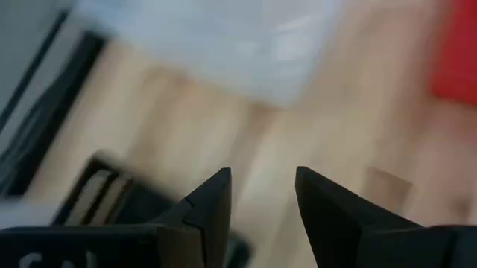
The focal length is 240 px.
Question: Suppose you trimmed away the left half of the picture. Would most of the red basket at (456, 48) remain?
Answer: yes

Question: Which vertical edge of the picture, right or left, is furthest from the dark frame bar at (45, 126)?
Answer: right

